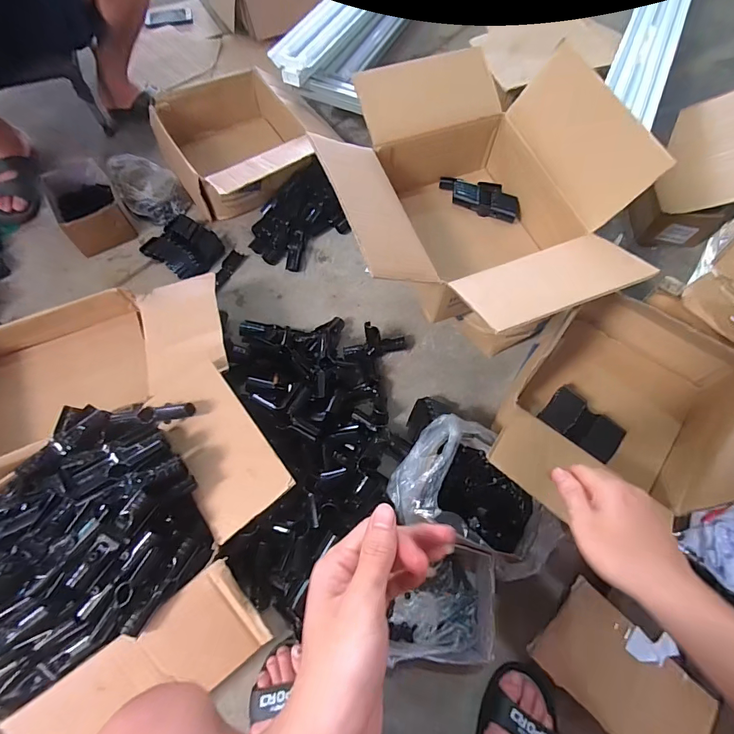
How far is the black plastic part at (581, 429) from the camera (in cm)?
73.7
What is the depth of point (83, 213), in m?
0.97
